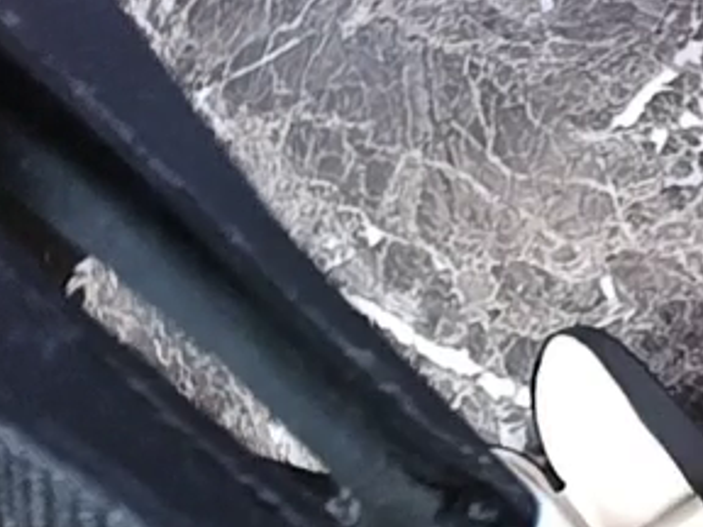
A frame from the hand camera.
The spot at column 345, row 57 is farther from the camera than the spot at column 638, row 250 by 0.099 metres.
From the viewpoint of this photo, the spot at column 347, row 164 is 0.319 metres away.
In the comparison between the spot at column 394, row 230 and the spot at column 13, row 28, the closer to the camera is the spot at column 13, row 28.
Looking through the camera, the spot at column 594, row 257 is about 0.244 metres away.
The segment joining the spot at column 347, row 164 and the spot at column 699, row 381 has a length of 0.159 metres.
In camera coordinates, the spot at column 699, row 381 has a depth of 0.214 metres.
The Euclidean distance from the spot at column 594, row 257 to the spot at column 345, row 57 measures 0.144 metres.
